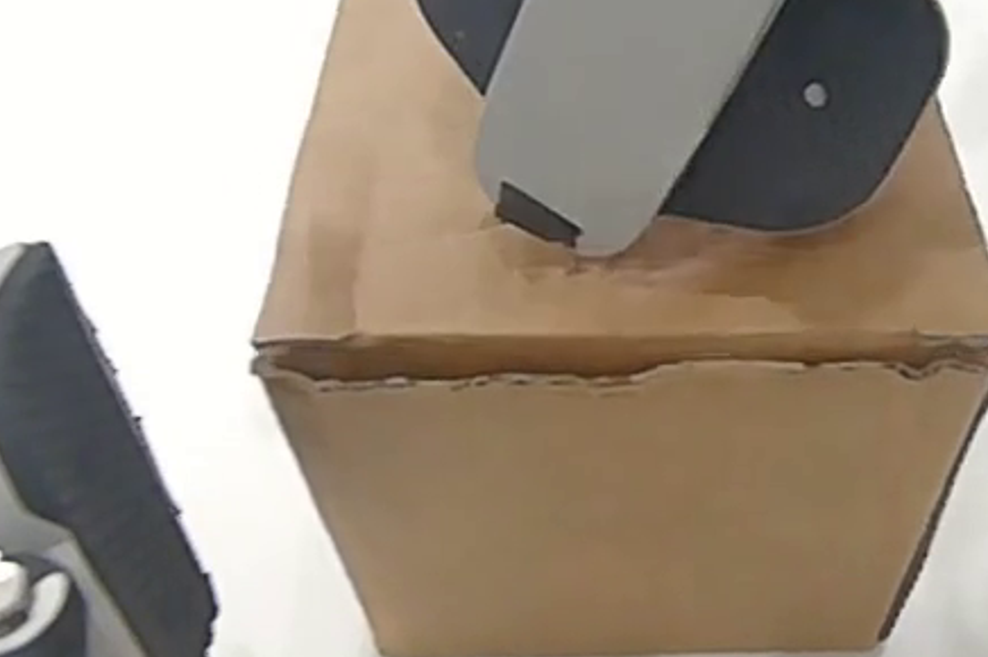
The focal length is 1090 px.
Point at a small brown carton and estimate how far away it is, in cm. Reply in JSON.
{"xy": [628, 424], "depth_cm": 12.3}
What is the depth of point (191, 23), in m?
0.287
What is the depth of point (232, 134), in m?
0.260
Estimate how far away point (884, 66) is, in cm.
11.8
